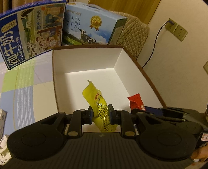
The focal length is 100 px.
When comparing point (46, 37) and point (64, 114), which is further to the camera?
point (46, 37)

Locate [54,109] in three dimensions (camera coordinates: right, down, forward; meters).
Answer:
(-0.136, 0.077, 0.252)

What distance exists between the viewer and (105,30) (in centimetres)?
30.5

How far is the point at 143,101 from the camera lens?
288mm

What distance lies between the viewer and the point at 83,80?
0.337 metres

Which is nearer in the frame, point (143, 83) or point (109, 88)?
point (143, 83)

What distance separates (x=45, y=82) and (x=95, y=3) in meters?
0.443

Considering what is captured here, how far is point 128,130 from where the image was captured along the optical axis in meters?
0.065

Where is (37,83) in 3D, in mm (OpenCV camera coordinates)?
(-217, 2, 279)

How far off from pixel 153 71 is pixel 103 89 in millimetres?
562

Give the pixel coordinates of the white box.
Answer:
(91,78)

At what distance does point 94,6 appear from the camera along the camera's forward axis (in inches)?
12.22

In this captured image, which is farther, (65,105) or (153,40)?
(153,40)

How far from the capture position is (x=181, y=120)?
0.354 ft

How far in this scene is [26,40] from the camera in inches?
9.93

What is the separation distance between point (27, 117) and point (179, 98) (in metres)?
0.844

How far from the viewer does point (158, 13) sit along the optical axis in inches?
19.50

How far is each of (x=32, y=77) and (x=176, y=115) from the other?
0.431 m
